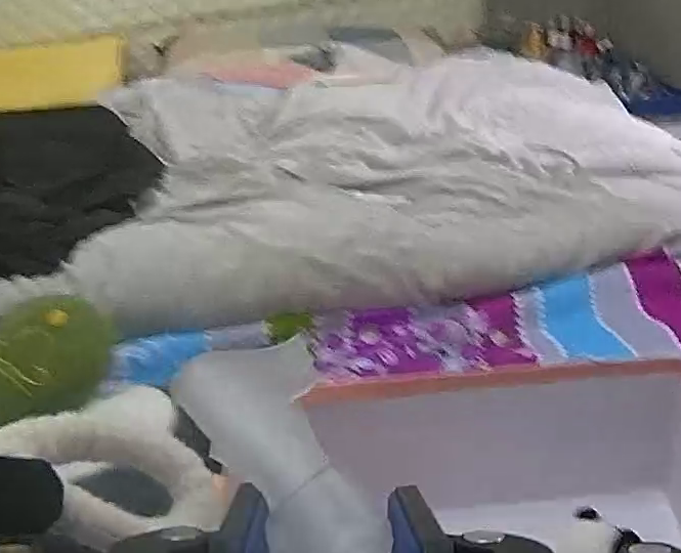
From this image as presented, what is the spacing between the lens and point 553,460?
520mm

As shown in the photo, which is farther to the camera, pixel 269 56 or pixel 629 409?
pixel 269 56

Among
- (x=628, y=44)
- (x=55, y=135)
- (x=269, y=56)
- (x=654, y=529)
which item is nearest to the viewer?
(x=654, y=529)

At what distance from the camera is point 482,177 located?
0.950 m

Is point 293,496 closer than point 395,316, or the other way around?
point 293,496

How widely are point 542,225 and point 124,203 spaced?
1.693 feet

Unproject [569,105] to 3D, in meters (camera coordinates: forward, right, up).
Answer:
(1.245, 0.393, 0.296)

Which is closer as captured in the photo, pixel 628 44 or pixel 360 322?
pixel 360 322

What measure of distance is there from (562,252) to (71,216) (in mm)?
557

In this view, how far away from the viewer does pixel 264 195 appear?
0.901 meters

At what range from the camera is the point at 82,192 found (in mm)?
961

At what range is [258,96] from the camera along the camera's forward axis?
124.0 cm

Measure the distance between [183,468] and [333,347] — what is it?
526 millimetres

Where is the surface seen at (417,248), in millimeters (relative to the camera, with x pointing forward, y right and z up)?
(778, 79, 29)

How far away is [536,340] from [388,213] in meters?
0.220

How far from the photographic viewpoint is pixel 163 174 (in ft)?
3.345

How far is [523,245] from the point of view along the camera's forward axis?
0.809 metres

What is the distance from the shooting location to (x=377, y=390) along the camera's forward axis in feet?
1.640

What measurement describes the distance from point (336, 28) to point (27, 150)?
1.113 meters

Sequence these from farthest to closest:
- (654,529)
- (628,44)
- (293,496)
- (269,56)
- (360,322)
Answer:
(628,44)
(269,56)
(360,322)
(654,529)
(293,496)

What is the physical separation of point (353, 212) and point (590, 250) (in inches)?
10.55

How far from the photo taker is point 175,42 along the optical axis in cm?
183.5

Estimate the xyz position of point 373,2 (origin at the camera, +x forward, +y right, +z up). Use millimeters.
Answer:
(1924, 88, 726)
